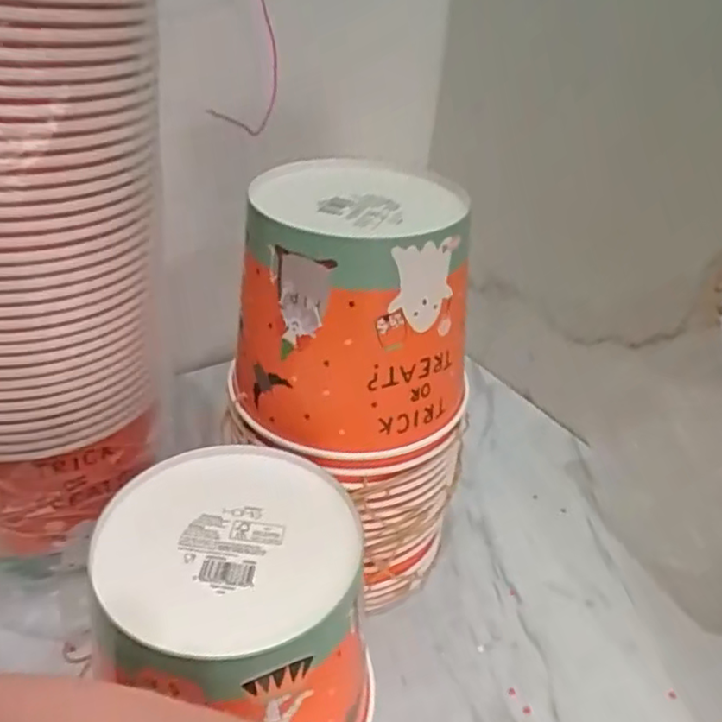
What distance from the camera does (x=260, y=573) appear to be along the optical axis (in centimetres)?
32.5

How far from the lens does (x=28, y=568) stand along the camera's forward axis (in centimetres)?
47.6

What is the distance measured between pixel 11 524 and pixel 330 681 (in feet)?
0.79

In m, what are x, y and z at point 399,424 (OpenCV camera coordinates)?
(0.023, 0.038, 0.400)

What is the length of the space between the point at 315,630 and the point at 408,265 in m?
0.18

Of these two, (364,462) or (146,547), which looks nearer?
(146,547)

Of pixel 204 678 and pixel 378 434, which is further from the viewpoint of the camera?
pixel 378 434

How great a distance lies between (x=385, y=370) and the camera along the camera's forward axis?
378 mm

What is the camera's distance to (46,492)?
43.2 centimetres

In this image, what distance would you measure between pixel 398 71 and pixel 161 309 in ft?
1.06

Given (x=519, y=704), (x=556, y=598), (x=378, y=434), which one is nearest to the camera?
(x=378, y=434)

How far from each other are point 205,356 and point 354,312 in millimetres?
402

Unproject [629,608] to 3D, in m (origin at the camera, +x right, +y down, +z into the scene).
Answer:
(0.206, 0.190, 0.515)

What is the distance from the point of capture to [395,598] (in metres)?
0.49

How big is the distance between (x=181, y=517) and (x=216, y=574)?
0.04 meters

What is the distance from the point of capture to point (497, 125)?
69.9 cm

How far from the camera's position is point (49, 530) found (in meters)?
0.45

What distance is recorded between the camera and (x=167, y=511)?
0.35 meters

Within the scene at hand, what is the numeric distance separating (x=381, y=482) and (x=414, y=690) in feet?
0.48

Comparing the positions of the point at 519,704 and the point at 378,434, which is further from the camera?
the point at 519,704

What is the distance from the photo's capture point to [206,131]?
0.58 meters

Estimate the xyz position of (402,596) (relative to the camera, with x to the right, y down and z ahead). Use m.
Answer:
(0.030, 0.173, 0.495)

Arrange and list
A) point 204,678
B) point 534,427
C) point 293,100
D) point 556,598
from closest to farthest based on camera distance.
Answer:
point 204,678 < point 556,598 < point 293,100 < point 534,427
